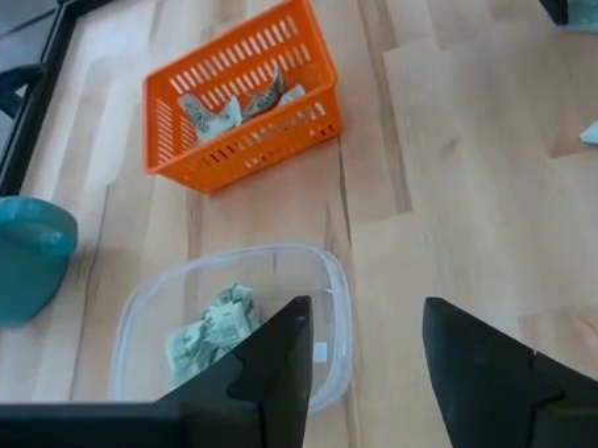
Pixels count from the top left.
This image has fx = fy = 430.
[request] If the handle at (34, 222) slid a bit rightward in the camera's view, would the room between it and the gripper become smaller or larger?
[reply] smaller
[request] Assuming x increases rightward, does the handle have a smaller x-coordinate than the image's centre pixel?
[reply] yes
